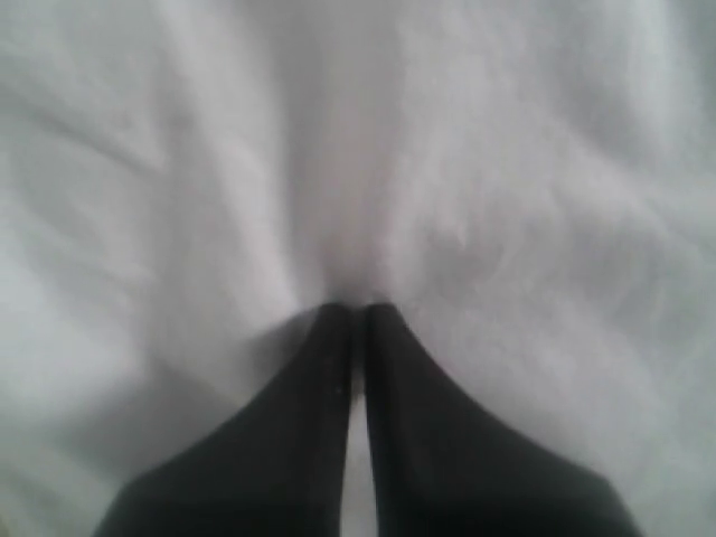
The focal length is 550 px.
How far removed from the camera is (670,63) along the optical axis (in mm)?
104

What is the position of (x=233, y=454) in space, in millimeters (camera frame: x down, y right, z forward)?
(25, -14, 65)

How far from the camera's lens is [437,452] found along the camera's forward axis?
6.7 cm

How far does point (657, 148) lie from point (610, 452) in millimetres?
76

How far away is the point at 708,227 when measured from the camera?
117 millimetres

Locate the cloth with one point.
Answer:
(503, 167)

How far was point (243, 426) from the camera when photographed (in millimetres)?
74

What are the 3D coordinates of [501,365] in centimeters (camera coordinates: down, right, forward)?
(2.9, 3.4, 12.9)

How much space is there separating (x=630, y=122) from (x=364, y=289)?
63 millimetres

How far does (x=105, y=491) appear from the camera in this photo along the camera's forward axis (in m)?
0.134

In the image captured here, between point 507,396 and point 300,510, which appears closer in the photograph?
point 300,510

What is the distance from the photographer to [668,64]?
10.4 cm

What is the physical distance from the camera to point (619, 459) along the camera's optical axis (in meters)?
0.139

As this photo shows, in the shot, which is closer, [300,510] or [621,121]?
[300,510]

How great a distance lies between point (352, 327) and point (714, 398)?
90 mm

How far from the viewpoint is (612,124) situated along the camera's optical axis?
0.357 ft
